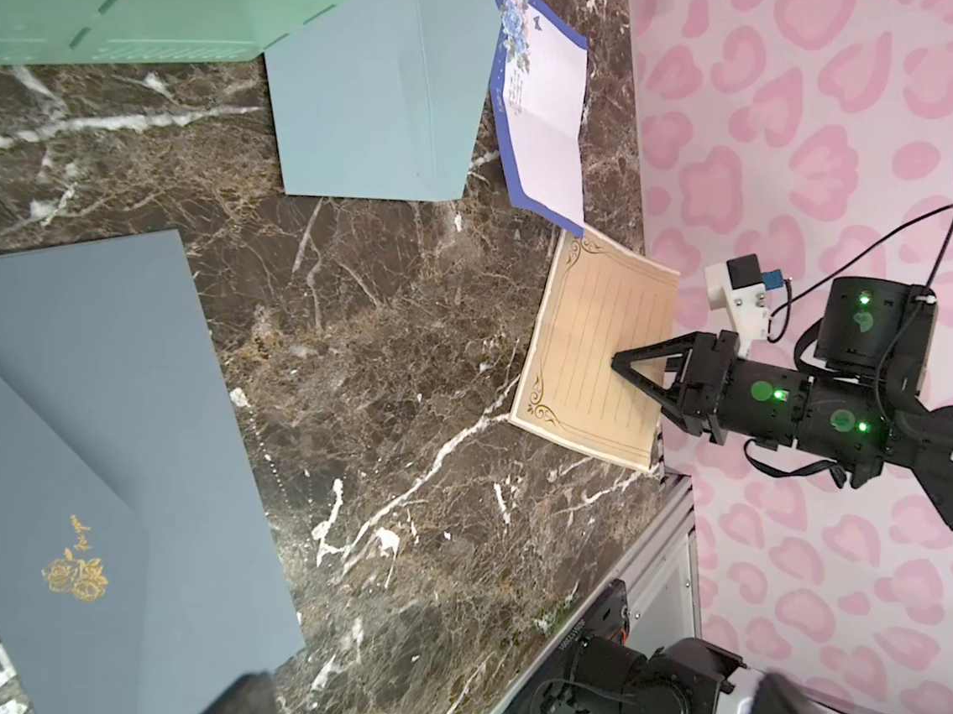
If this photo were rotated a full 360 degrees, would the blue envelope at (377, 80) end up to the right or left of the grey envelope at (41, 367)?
right
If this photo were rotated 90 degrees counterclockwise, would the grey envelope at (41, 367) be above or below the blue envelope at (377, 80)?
below
